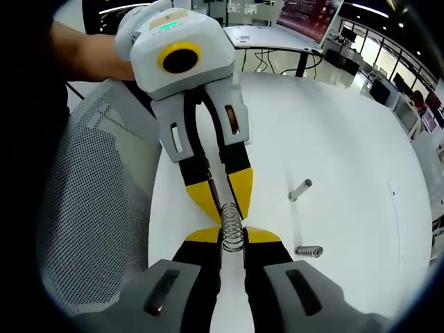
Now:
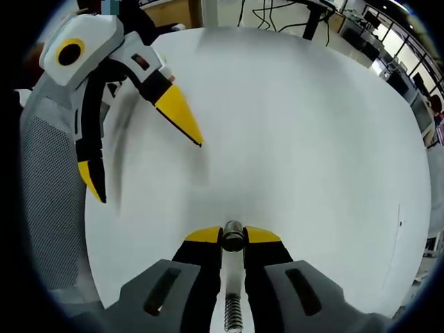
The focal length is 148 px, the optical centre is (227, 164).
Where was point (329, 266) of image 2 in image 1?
[348, 217]
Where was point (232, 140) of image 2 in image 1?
[276, 150]
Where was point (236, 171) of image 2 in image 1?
[283, 166]
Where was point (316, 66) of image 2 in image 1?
[310, 100]
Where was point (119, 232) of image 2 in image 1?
[205, 219]
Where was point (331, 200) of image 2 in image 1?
[335, 177]
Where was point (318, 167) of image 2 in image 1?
[323, 160]
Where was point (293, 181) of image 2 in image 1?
[312, 168]
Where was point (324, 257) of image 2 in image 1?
[342, 210]
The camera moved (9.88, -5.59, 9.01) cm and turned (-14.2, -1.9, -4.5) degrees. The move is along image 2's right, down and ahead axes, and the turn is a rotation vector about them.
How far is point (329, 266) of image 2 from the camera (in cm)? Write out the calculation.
In image 1: (348, 217)
Lens distortion: too large to triangulate
Estimated depth ≈ 11.2 cm
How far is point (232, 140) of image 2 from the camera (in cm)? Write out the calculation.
In image 1: (276, 150)
Lens distortion: small
With the camera's turn undone = (276, 150) rotated by (14.2, 1.9, 4.5) degrees = (287, 115)
Shift in x = 287 - 232 = 55 px
Pixels from centre = 287 - 227 = 60 px
Depth = (focal length × move right - pixels from centre × move ahead) / shift = (148 × 9.88 - 60 × 9.01) / 55 = (1462.24 - 540.6) / 55 = 921.64 / 55 = 16.8 cm
